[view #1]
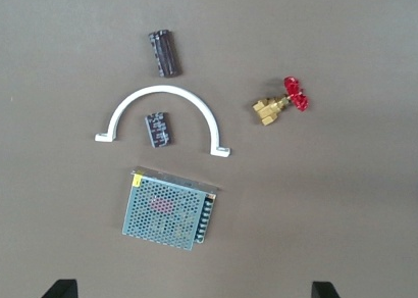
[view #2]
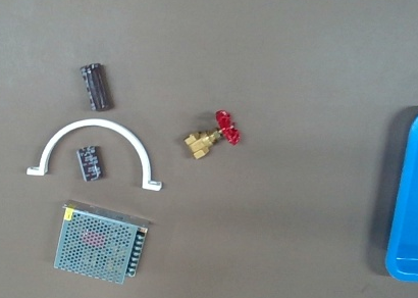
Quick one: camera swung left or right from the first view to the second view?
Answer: Right.
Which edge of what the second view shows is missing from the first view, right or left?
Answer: Right.
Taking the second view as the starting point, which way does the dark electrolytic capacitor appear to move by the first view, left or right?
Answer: Right.
